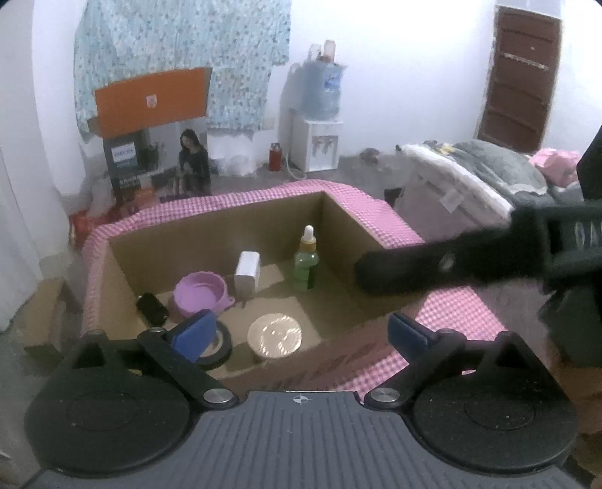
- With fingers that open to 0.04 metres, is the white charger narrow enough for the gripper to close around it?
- Yes.
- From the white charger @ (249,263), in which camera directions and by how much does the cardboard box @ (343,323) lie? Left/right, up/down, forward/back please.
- 0.117 metres to the right, 0.072 metres down, 0.014 metres back.
